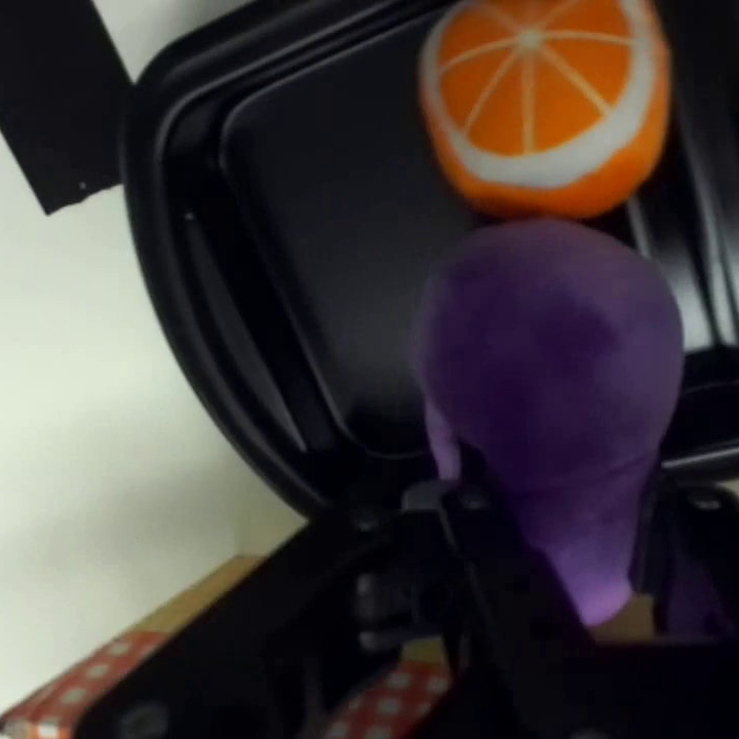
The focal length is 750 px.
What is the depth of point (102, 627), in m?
0.326
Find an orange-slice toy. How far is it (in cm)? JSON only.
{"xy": [546, 112], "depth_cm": 14.9}
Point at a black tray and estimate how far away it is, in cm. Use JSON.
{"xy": [347, 227], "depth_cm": 22.0}
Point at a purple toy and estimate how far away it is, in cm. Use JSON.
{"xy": [553, 348], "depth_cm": 13.9}
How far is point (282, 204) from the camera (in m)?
0.221
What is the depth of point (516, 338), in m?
0.142
